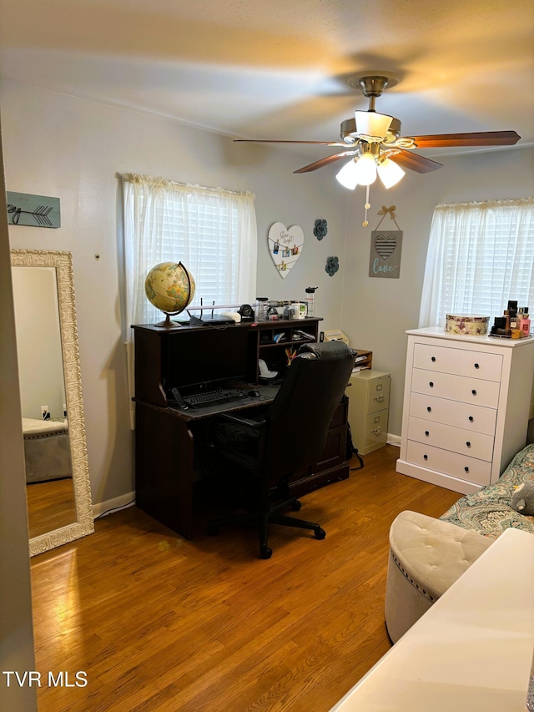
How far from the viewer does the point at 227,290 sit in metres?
3.68

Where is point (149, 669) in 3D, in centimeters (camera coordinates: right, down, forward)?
(-46, 122, 198)

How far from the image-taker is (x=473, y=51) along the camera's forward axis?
200 centimetres

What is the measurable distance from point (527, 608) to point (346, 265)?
3816mm

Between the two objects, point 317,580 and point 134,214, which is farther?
point 134,214

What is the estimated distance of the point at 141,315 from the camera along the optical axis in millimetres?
3199

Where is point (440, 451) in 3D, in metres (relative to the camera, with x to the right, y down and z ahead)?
(1.28, 0.71, 3.73)

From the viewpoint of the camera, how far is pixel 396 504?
3.41 meters

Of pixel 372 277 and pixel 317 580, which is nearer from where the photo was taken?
pixel 317 580

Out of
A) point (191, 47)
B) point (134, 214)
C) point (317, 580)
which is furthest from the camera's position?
point (134, 214)

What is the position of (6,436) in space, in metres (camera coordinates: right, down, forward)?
(-0.40, 0.12, 0.78)

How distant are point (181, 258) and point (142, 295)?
39cm

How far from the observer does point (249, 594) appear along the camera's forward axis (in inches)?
96.3

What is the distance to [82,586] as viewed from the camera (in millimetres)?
2461

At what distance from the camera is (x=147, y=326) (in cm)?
303

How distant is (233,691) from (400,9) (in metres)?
2.48

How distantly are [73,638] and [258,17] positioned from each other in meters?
2.52

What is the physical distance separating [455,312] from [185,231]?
2.21 meters

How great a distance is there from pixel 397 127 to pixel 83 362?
212 centimetres

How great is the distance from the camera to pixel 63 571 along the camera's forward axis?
2.58 metres

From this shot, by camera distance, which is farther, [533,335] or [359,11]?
[533,335]

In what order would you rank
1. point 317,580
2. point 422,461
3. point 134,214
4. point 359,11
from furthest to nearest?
point 422,461, point 134,214, point 317,580, point 359,11

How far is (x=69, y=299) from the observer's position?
2.86 metres
